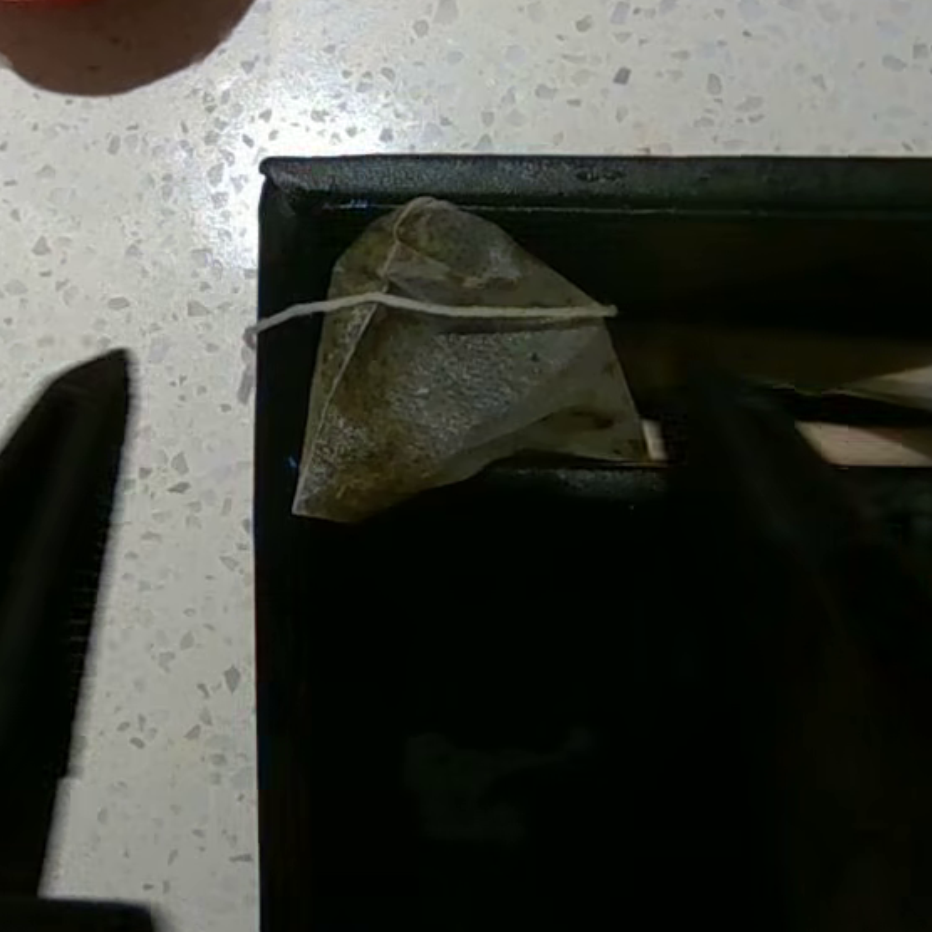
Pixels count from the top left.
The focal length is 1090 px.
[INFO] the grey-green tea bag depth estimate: 12.7 centimetres
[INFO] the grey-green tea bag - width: 3.6 centimetres
